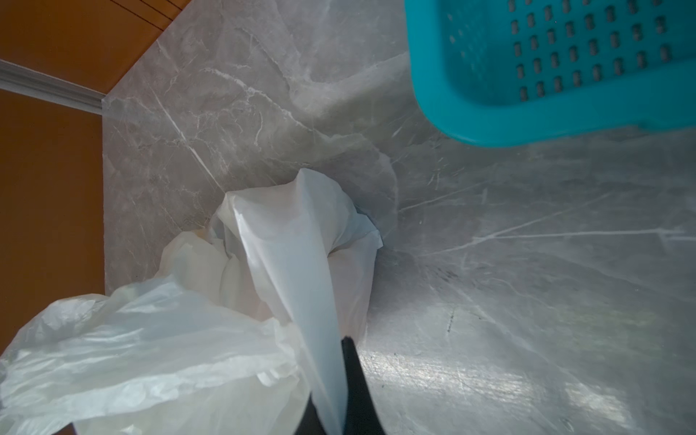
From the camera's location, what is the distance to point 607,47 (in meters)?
0.145

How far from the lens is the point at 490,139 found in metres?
0.087

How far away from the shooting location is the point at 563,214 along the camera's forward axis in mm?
156

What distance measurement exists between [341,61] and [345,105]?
0.142ft

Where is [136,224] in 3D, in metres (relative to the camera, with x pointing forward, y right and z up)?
(0.495, -0.412, -0.028)

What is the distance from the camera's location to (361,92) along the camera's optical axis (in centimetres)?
23.4

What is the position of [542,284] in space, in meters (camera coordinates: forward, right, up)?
(0.160, 0.133, -0.046)

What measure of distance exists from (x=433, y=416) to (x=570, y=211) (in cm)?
17.3

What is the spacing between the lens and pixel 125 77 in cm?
54.8

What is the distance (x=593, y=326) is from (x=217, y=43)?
1.629ft

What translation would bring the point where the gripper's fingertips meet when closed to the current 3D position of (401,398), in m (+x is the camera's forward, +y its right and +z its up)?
(0.111, 0.053, -0.099)

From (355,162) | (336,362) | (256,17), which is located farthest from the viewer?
(256,17)

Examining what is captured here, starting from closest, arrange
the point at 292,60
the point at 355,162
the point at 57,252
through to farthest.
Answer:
the point at 355,162 < the point at 292,60 < the point at 57,252

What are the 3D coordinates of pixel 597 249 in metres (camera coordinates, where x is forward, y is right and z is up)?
(0.147, 0.156, -0.023)

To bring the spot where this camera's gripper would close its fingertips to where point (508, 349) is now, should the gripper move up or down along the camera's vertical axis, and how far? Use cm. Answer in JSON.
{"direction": "down", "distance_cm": 4.0}

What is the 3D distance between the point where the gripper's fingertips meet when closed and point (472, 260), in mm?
133

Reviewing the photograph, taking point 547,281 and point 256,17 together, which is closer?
point 547,281

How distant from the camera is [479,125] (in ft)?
0.291

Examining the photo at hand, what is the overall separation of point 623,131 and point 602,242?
0.062m

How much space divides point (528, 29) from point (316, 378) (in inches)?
8.98

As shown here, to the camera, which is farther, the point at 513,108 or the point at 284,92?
the point at 284,92

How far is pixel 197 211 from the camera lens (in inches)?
14.84

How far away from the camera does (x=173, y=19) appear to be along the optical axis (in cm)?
47.6

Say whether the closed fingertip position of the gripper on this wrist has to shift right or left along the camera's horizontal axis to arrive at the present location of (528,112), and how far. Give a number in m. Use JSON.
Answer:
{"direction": "right", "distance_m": 0.064}

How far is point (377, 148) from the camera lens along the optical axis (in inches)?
8.80

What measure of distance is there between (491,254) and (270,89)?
285 mm

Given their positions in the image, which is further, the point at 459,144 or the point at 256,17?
the point at 256,17
